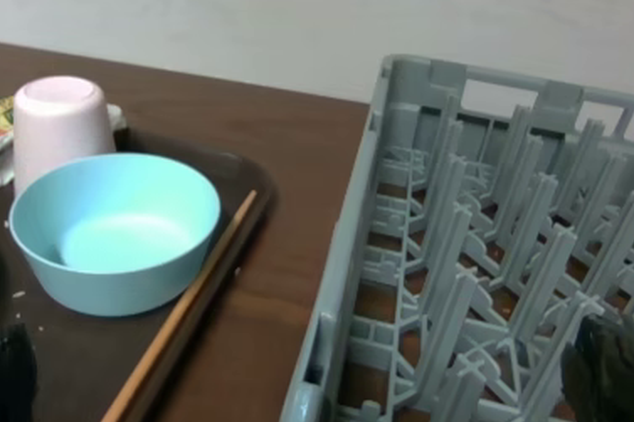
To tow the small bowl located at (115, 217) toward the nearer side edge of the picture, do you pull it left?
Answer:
yes
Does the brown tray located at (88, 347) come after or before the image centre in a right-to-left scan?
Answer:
after
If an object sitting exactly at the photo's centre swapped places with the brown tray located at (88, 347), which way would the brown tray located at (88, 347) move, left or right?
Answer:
right
